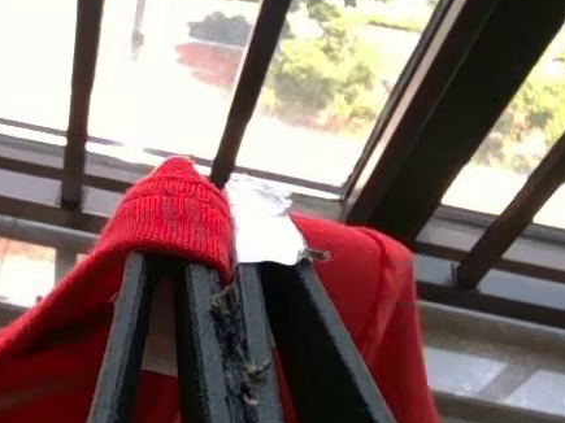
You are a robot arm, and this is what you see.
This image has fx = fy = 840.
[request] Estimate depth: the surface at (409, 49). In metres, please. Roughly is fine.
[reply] The z-distance from the camera to the surface at (409, 49) is 0.73 metres.
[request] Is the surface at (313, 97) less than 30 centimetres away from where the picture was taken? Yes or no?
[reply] No
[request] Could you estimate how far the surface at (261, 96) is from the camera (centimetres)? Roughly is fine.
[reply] The depth of the surface at (261, 96) is 73 centimetres.
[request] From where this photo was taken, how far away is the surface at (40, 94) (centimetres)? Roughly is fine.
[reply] The distance between the lens and the surface at (40, 94) is 74 centimetres.
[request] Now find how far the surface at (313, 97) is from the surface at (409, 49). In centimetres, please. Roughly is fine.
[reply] Between the surface at (409, 49) and the surface at (313, 97), the distance is 9 centimetres.
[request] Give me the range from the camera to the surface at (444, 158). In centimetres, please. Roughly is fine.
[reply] In camera coordinates, the surface at (444, 158) has a depth of 74 centimetres.
